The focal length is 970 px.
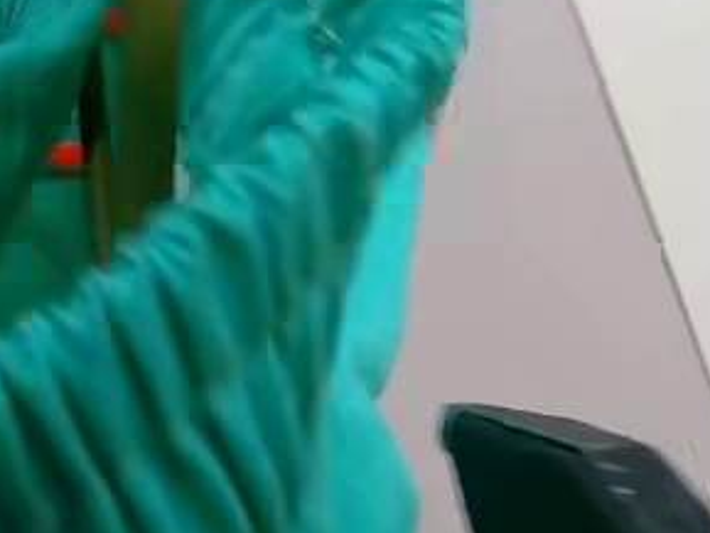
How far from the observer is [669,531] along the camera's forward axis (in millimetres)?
71

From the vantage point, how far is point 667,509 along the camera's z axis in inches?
2.89

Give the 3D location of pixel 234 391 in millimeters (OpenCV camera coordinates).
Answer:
(-8, 8, 63)

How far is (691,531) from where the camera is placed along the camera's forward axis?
0.072 meters

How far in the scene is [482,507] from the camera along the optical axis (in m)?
0.092

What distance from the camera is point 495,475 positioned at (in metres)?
0.090

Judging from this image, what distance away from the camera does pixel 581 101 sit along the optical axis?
364 mm

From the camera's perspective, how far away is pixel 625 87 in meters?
0.375

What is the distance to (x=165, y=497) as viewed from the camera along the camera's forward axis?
6.0 cm

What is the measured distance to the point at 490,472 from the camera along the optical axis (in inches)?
3.59
